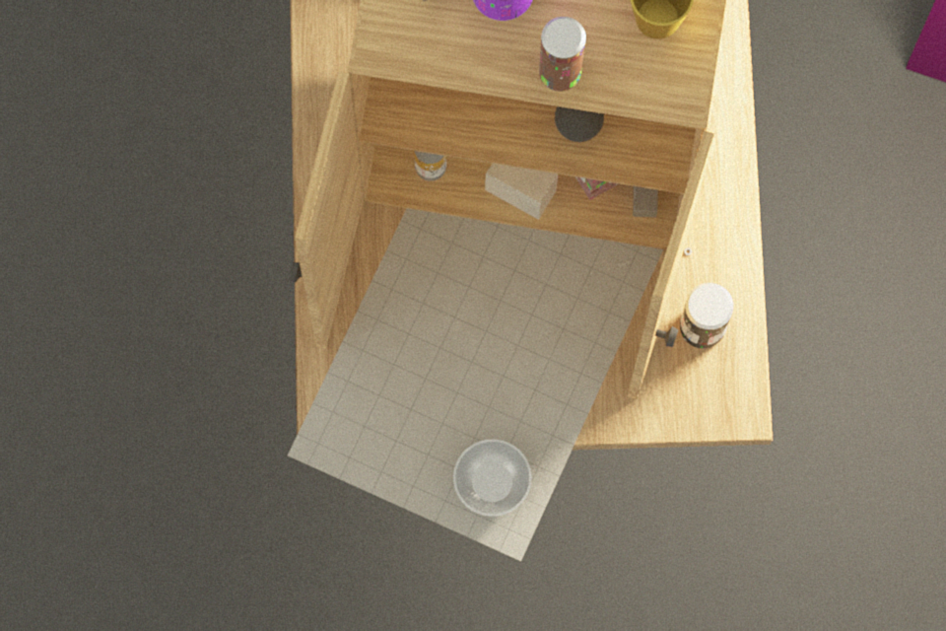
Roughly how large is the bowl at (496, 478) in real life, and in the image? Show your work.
Actual size ≈ 10.8 cm
Edges: (453, 478), (530, 478)
Size in pixels = 530 - 453 = 77 px
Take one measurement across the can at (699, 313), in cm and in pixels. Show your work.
Actual size ≈ 6.3 cm
Edges: (684, 308), (727, 323)
Size in pixels = sqrt((727 - 684)^2 + (323 - 308)^2) = 46 px
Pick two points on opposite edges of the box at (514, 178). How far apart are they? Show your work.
Actual size ≈ 9.6 cm
Edges: (491, 165), (550, 198)
Size in pixels = sqrt((550 - 491)^2 + (198 - 165)^2) = 68 px
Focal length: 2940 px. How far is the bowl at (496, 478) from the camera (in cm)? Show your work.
Distance from the camera = focal length * actual size / size in pixels = 2940 * 10.8 / 77 = 412.4 cm
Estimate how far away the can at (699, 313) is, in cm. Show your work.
Distance from the camera = focal length * actual size / size in pixels = 2940 * 6.3 / 46 = 402.7 cm
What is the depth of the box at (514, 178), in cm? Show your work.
Distance from the camera = focal length * actual size / size in pixels = 2940 * 9.6 / 68 = 415.1 cm
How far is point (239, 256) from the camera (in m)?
5.052
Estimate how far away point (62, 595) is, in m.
4.904
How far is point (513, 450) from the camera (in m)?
4.114
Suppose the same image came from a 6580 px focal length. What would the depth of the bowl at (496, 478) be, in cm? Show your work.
Distance from the camera = focal length * actual size / size in pixels = 6580 * 10.8 / 77 = 922.9 cm
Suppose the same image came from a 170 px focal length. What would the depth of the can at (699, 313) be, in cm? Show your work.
Distance from the camera = focal length * actual size / size in pixels = 170 * 6.3 / 46 = 23.3 cm
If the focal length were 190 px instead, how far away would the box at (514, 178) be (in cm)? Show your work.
Distance from the camera = focal length * actual size / size in pixels = 190 * 9.6 / 68 = 26.8 cm
